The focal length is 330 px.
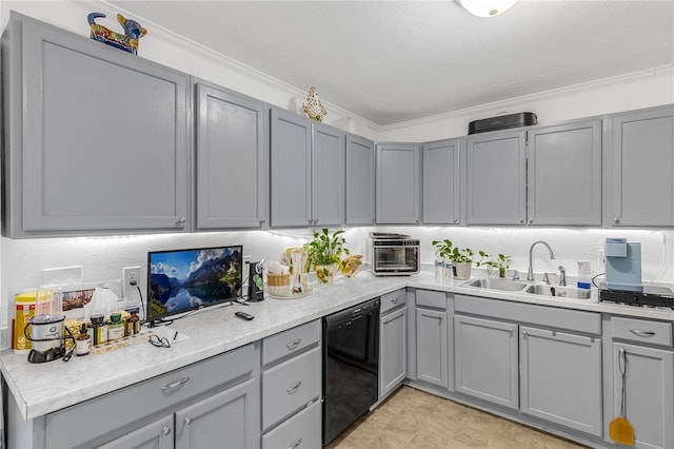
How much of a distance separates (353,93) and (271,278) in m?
1.86

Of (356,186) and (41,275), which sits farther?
(356,186)

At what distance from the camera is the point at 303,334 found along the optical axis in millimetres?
1994

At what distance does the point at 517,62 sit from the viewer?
2.45m

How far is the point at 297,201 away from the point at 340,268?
896 mm

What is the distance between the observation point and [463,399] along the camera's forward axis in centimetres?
280

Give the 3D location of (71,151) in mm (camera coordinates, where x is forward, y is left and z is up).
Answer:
(1407, 1145, 315)

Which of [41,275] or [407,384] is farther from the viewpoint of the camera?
[407,384]

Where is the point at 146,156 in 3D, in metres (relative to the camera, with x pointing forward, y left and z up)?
(1.65, 0.96, 0.34)

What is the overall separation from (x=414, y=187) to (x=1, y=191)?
3.08 meters

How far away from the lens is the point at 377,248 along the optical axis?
10.7 ft

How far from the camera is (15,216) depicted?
1283 mm

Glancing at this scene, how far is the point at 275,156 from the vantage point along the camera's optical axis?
91.4 inches

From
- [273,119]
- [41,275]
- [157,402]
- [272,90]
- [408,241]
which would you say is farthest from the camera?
[408,241]

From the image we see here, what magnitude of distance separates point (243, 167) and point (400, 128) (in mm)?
2439

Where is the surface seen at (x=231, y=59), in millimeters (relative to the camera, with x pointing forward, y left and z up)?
(2404, 779, 1212)

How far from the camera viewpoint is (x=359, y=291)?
263 cm

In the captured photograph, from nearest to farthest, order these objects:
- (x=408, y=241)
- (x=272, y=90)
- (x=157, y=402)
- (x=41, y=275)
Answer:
(x=157, y=402)
(x=41, y=275)
(x=272, y=90)
(x=408, y=241)

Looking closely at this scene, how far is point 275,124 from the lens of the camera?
2.32 m

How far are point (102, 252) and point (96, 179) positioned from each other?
50 centimetres

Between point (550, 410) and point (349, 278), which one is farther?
point (349, 278)

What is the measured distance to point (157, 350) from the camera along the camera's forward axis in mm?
1443

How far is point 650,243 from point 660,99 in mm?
1137
